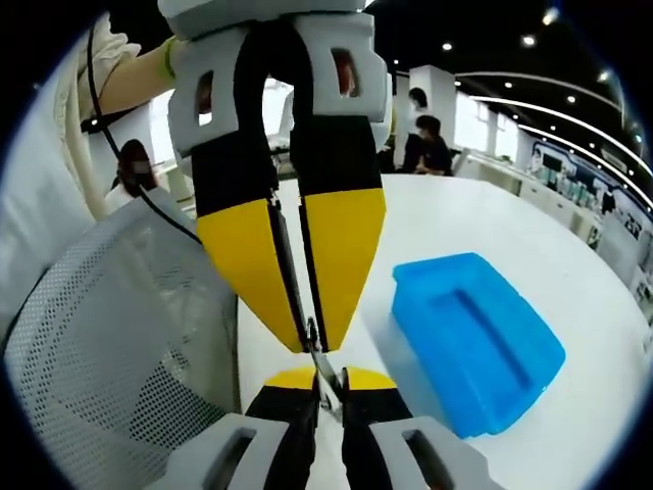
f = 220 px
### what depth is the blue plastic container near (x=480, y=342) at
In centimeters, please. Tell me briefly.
From the viewpoint of this photo, the blue plastic container near (x=480, y=342) is 17.1 centimeters away.

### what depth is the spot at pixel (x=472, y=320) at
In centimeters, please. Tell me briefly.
From the viewpoint of this photo, the spot at pixel (x=472, y=320) is 19.6 centimeters away.

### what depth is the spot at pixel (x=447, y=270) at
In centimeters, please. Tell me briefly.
From the viewpoint of this photo, the spot at pixel (x=447, y=270) is 21.2 centimeters away.

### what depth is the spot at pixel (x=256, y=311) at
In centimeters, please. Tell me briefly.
From the viewpoint of this photo, the spot at pixel (x=256, y=311) is 5.5 centimeters away.

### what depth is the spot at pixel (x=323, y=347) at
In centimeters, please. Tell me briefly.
From the viewpoint of this photo, the spot at pixel (x=323, y=347) is 6.2 centimeters away.

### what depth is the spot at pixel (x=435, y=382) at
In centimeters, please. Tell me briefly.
From the viewpoint of this photo, the spot at pixel (x=435, y=382) is 14.1 centimeters away.

